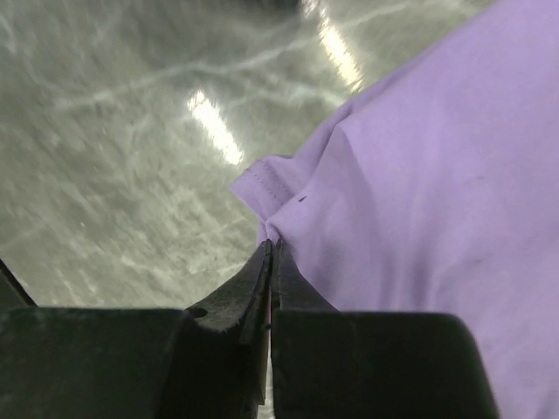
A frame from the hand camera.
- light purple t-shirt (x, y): (x=420, y=175)
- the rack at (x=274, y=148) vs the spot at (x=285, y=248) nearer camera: Not in frame
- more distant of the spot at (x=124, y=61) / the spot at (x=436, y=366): The spot at (x=124, y=61)
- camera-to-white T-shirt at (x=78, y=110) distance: Not visible
